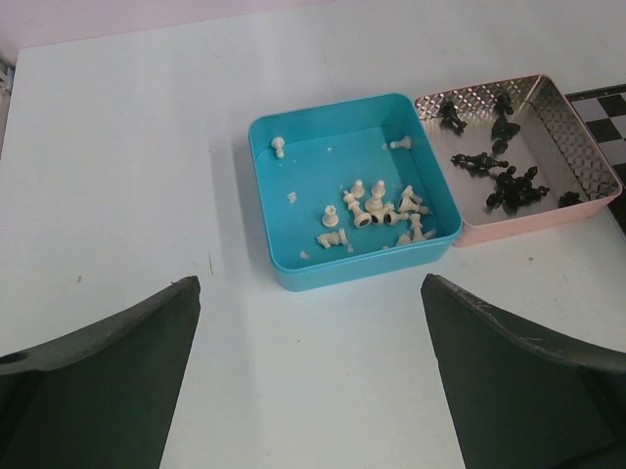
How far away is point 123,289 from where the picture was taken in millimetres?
395

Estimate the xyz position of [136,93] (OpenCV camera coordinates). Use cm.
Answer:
(-24.1, -19.4, 50.9)

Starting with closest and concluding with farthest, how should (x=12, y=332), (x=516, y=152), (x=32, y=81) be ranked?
(x=12, y=332), (x=516, y=152), (x=32, y=81)

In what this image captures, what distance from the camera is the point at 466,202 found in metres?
0.425

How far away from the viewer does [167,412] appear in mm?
117

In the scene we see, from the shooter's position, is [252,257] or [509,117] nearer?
[252,257]

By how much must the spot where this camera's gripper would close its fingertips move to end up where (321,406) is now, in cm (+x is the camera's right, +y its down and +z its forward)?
(0.6, 13.5, 19.4)

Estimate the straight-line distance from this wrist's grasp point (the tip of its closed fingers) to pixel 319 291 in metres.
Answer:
0.242

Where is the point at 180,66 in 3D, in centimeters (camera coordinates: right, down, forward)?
(-18.9, -23.8, 52.8)

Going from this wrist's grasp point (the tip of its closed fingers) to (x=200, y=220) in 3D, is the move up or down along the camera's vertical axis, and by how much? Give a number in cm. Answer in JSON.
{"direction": "up", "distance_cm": 3.7}

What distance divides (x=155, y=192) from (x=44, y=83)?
0.257 metres

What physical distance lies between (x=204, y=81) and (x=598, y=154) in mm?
479

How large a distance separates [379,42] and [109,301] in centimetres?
48.0

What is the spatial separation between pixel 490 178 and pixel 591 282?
14.9 centimetres

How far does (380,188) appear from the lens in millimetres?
418

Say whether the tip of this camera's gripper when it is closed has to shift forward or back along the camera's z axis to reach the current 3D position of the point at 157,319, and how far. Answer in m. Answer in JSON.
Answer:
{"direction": "back", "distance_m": 0.039}

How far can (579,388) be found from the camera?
0.203ft

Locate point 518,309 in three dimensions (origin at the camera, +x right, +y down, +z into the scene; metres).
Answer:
(0.201, 0.071, 0.376)

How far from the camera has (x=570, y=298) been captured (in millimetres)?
380

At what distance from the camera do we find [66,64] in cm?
53.4

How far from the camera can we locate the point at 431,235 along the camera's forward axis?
39.8 centimetres

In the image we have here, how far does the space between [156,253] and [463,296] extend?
366 mm

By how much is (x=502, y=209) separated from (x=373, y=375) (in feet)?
0.758

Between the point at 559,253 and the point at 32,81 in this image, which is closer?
the point at 559,253

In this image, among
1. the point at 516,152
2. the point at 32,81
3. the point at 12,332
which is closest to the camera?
the point at 12,332

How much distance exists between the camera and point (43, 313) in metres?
0.387
